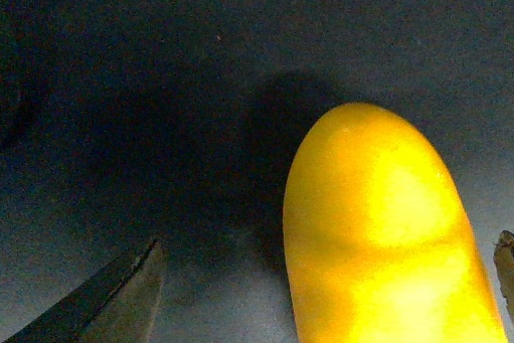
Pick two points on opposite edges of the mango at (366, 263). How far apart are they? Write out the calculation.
True size ≈ 5.1 cm
Endpoints: (290, 285), (473, 234)
Size in the image = √((473 − 290)² + (285 − 234)²) = 190 px
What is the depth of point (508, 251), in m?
0.096
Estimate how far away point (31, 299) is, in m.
0.152
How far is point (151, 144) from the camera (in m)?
0.161
